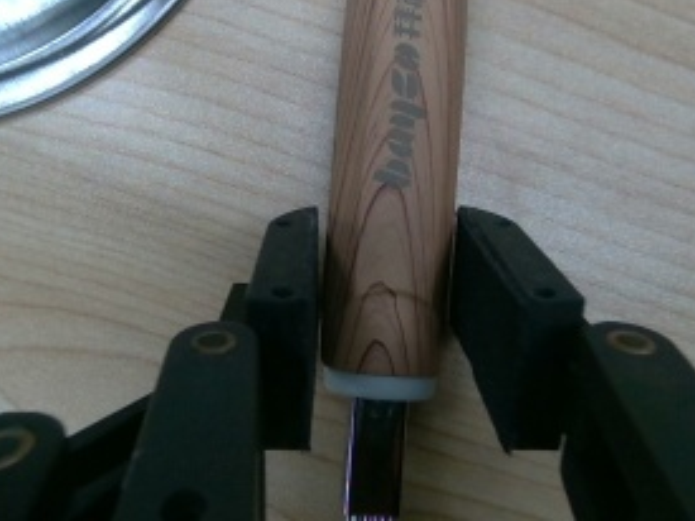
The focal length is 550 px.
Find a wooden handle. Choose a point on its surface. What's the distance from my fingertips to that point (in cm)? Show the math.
Where the fingertips would meet: pixel (383, 249), depth: about 11.2 cm
Wooden handle: pixel (403, 54), depth: about 8.6 cm
Forward = object depth - fingertip depth = 8.6 - 11.2 = -2.6 cm
Right of the fingertips: about 0.1 cm
Down from the fingertips: about -3.2 cm
Distance = sqrt(forward^2 + right^2 + down^2) = sqrt((-2.6)^2 + 0.1^2 + (-3.2)^2) = 4.1 cm
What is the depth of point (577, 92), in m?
0.11
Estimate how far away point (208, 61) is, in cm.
11.4
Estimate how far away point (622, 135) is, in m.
0.11
